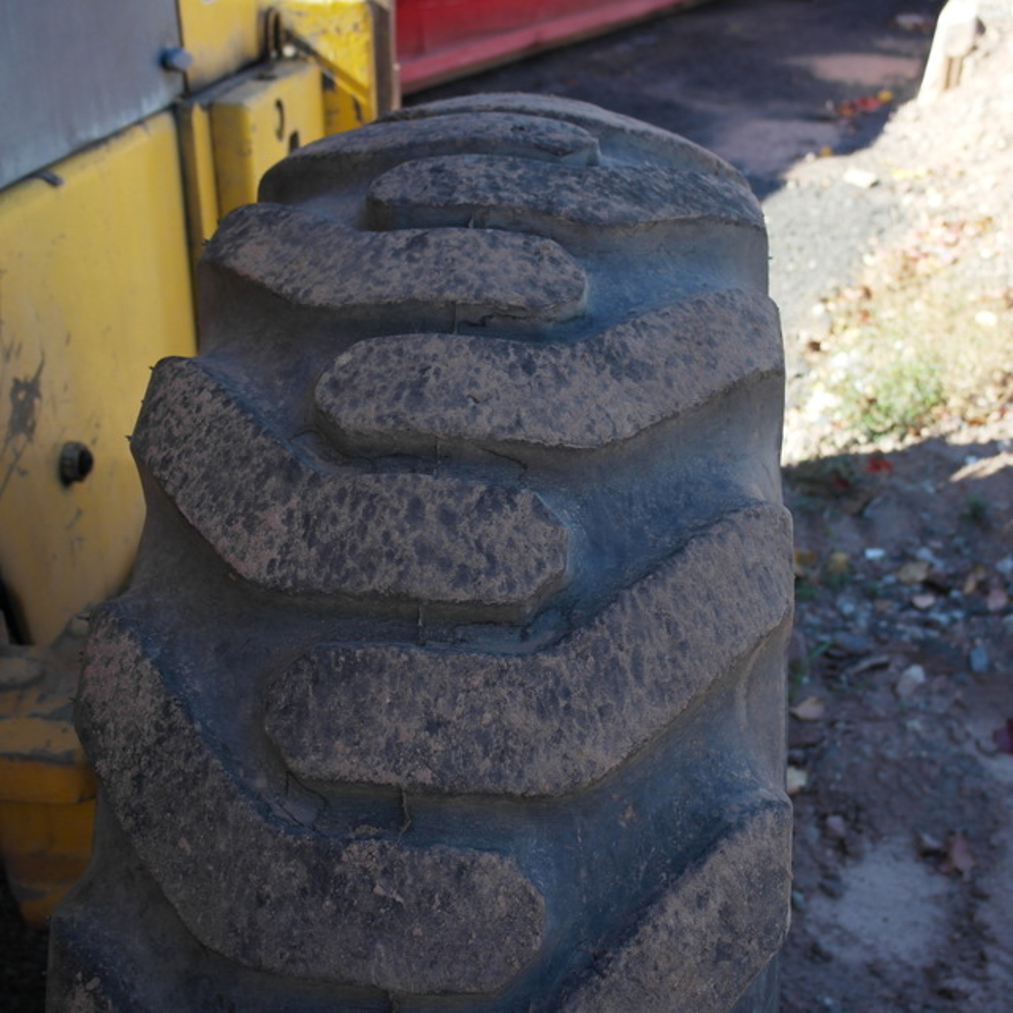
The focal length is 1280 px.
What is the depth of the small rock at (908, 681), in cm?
225.6
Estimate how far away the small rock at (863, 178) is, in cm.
468.8
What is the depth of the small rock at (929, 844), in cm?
187.7
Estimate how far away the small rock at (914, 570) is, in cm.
255.9
